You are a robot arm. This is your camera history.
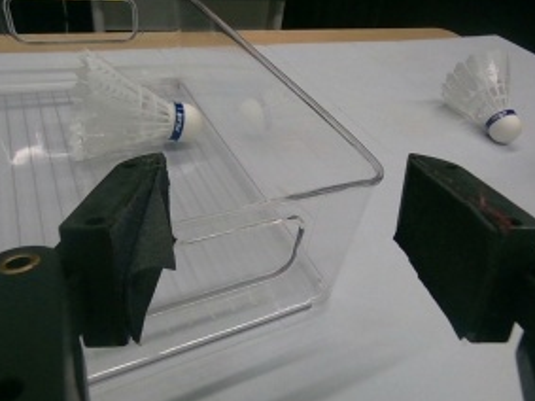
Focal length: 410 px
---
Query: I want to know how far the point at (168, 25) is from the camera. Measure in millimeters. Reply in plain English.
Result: The range from the camera to the point at (168, 25) is 330 mm.
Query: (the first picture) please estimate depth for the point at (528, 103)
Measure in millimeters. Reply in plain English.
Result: The point at (528, 103) appears at a camera distance of 449 mm.
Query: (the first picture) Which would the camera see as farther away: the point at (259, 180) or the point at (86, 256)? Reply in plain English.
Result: Of the point at (259, 180) and the point at (86, 256), the one sitting further away is the point at (259, 180).
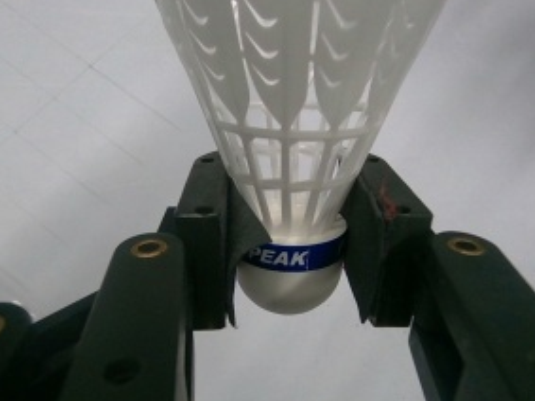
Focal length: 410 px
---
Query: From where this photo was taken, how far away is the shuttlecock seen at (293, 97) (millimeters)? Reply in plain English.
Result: The shuttlecock seen at (293, 97) has a depth from the camera of 69 mm.
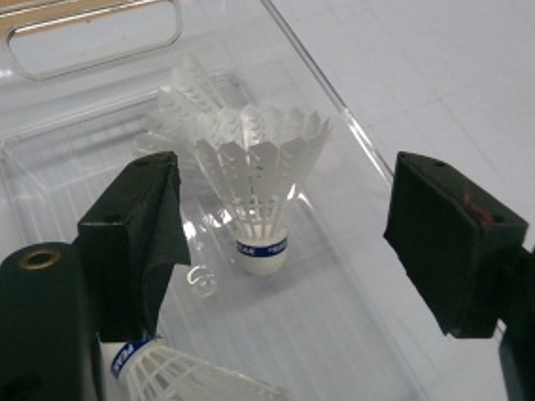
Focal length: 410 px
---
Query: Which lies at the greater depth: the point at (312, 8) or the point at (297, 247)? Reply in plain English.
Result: For the point at (312, 8) versus the point at (297, 247), the deeper object is the point at (312, 8).
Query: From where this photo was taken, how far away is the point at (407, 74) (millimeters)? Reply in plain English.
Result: The point at (407, 74) appears at a camera distance of 295 mm.
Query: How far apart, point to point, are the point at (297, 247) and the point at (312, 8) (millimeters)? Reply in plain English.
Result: Taking depth into account, the point at (297, 247) and the point at (312, 8) are 191 mm apart.
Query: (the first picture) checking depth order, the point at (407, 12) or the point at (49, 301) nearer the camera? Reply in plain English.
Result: Comparing the point at (407, 12) with the point at (49, 301), the nearer to the camera is the point at (49, 301).
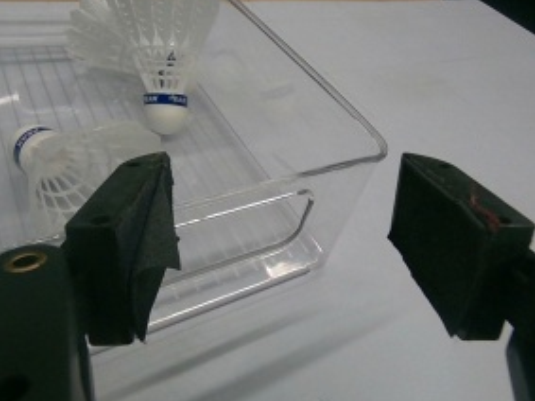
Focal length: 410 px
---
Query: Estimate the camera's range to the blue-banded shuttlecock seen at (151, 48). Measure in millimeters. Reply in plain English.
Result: The picture puts the blue-banded shuttlecock seen at (151, 48) at a depth of 248 mm.
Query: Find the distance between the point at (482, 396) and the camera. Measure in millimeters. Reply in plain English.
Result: The point at (482, 396) sits 184 mm from the camera.
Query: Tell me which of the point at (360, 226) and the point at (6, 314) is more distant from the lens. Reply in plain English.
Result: Between the point at (360, 226) and the point at (6, 314), the object deeper in the scene is the point at (360, 226).
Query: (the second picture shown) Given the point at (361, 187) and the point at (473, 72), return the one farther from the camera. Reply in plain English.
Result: Of the point at (361, 187) and the point at (473, 72), the one farther from the camera is the point at (473, 72).
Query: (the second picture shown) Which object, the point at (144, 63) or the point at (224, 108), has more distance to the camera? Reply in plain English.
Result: Out of the point at (144, 63) and the point at (224, 108), the one further from the camera is the point at (144, 63).
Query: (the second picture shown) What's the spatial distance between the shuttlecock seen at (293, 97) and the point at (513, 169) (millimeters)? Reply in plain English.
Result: The real-world distance between the shuttlecock seen at (293, 97) and the point at (513, 169) is approximately 253 mm.
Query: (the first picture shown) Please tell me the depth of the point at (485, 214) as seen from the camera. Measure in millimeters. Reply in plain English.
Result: Relative to the camera, the point at (485, 214) sits at a depth of 79 mm.
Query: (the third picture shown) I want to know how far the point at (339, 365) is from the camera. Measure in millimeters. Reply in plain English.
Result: The depth of the point at (339, 365) is 205 mm.
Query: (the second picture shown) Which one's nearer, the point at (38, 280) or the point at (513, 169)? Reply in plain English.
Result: From the camera's viewpoint, the closer of the point at (38, 280) and the point at (513, 169) is the point at (38, 280).
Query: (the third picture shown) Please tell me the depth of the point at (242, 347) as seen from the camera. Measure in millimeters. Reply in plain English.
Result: The scene depth at the point at (242, 347) is 203 mm.
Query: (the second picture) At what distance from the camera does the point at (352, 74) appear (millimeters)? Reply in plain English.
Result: The picture puts the point at (352, 74) at a depth of 67 mm.
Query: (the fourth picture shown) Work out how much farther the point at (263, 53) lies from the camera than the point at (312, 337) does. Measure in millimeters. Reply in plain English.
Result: The point at (263, 53) sits deeper in the scene than the point at (312, 337), by 43 mm.
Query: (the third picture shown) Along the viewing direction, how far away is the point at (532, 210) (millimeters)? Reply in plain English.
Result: Along the camera's viewing axis, the point at (532, 210) is 258 mm out.
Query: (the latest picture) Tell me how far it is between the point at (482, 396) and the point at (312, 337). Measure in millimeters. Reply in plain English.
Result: distance from the point at (482, 396) to the point at (312, 337) is roughly 82 mm
